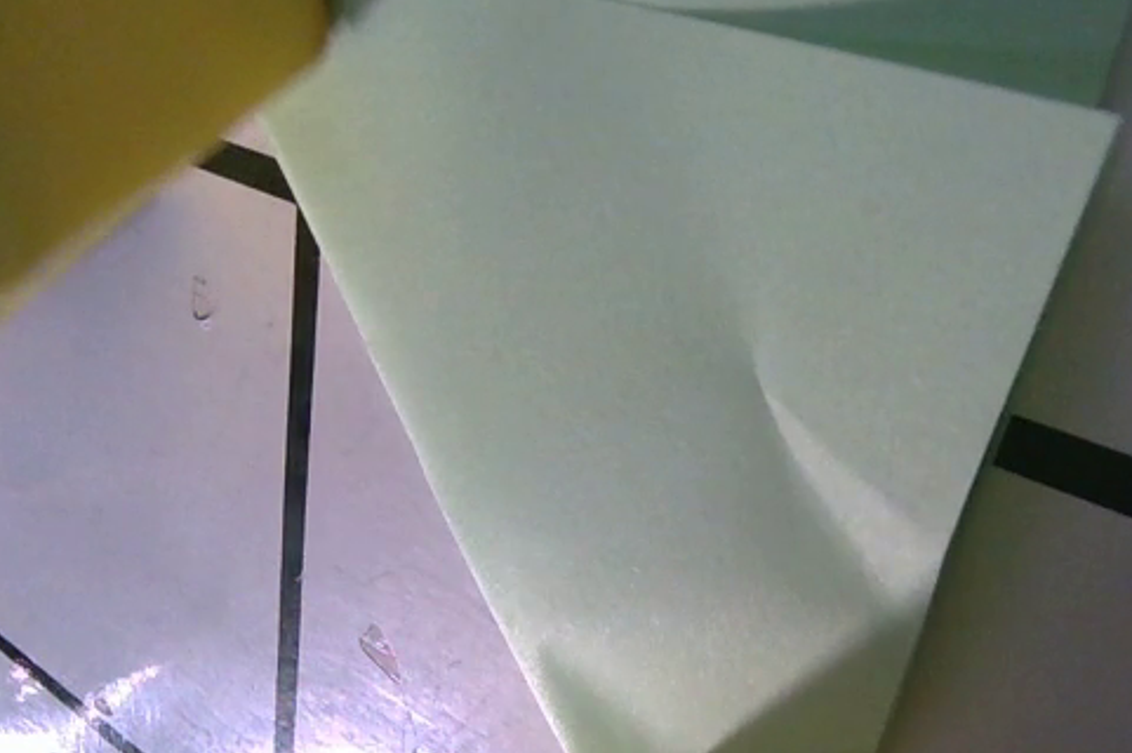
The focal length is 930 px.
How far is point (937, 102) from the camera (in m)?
0.063
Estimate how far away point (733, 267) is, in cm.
7.3
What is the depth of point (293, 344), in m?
0.105
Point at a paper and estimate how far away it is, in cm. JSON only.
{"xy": [693, 285], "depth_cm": 7.6}
